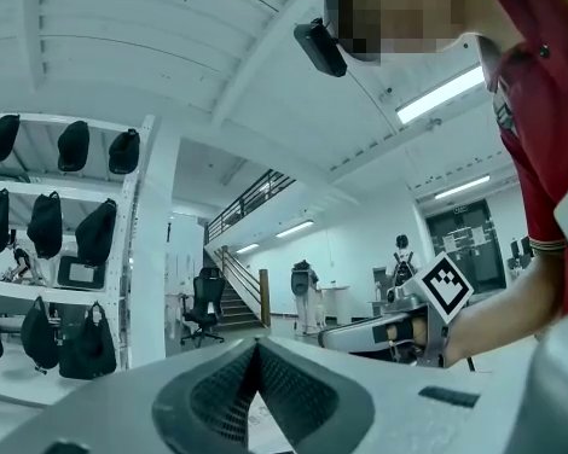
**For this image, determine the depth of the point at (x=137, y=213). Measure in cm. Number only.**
102.7

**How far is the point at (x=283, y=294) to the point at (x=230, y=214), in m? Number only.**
2.733

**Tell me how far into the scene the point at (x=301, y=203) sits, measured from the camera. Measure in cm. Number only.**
392.4

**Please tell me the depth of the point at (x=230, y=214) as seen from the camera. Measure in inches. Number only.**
203.8

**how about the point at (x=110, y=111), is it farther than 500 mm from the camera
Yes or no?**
yes

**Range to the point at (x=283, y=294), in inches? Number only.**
184.5

